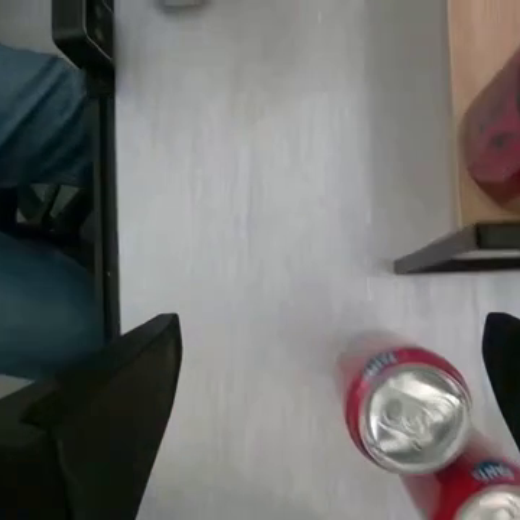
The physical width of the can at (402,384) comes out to 6.2 centimetres.
